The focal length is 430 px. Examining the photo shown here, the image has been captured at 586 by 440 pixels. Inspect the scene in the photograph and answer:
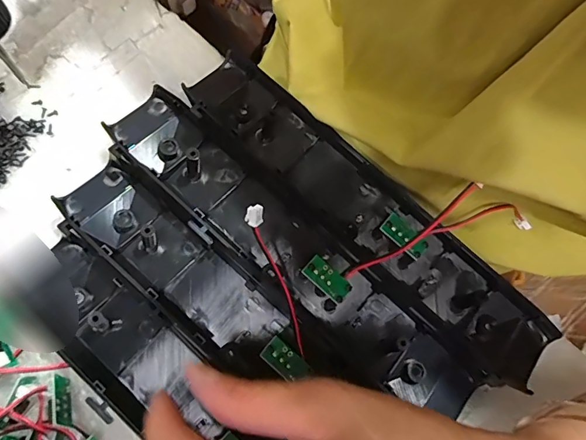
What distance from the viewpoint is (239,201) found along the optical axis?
28.8 centimetres

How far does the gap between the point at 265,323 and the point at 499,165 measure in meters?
0.161

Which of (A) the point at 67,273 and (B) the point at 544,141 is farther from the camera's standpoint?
(A) the point at 67,273

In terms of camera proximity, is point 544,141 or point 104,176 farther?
point 104,176

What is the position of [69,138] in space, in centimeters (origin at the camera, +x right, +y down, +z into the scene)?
(-14.8, -5.4, 28.7)

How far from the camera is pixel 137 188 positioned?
279 mm

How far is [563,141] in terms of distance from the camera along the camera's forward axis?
0.154 m

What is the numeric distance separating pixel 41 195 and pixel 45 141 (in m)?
0.037

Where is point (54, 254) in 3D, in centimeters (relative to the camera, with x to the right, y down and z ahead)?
(-14.6, 2.1, 26.4)

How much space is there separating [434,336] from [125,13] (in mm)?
303

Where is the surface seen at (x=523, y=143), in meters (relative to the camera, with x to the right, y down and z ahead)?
(0.085, -0.028, 0.160)

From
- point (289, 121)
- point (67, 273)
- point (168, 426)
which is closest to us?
point (168, 426)

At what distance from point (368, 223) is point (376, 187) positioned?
0.025 metres

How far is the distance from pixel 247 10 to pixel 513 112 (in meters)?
1.086

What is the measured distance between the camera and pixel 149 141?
0.280m

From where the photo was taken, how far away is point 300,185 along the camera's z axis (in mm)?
293

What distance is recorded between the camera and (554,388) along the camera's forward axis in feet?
0.932

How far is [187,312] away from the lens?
0.266 meters

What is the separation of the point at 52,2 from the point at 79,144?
108 millimetres

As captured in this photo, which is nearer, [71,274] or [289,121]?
[71,274]

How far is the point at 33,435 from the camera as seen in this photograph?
0.774ft

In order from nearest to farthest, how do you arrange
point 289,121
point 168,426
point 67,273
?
point 168,426
point 67,273
point 289,121

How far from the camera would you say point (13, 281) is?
0.252 m
